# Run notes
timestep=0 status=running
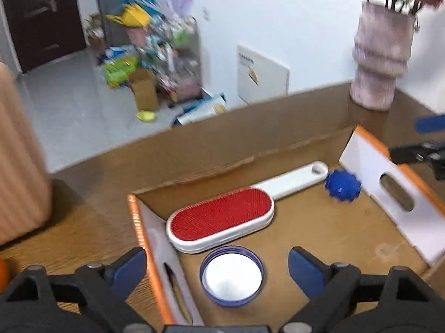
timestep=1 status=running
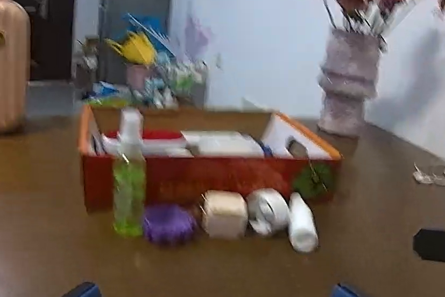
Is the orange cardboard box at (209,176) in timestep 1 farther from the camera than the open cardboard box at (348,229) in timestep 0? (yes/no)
yes
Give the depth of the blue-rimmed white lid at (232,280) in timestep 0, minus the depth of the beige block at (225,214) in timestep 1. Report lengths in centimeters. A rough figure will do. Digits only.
-14
